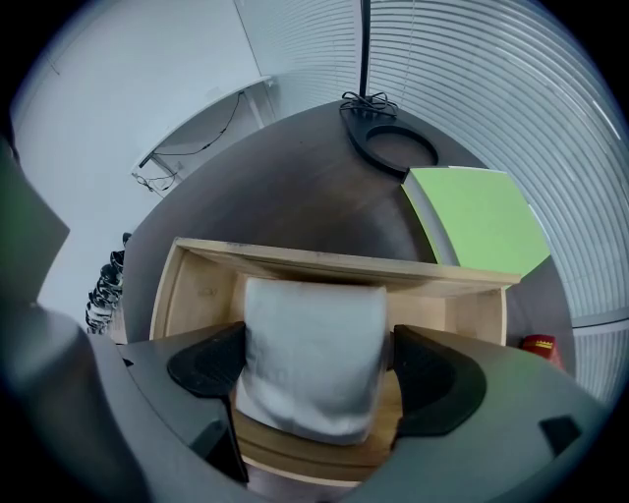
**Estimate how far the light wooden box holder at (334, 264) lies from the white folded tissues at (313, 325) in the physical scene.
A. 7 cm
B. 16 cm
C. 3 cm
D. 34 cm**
C.

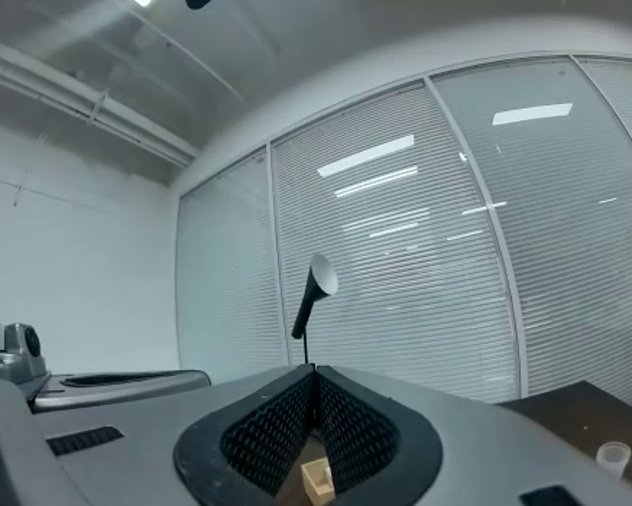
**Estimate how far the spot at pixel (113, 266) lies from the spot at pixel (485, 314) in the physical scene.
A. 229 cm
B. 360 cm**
A.

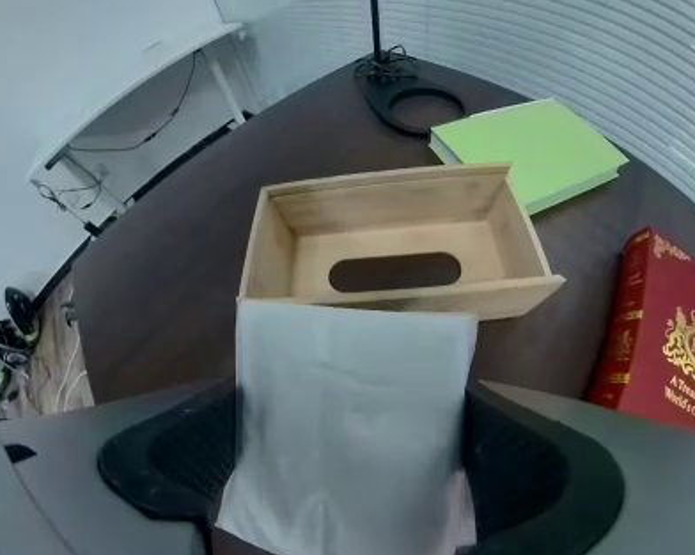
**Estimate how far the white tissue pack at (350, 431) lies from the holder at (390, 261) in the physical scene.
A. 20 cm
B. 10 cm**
A.

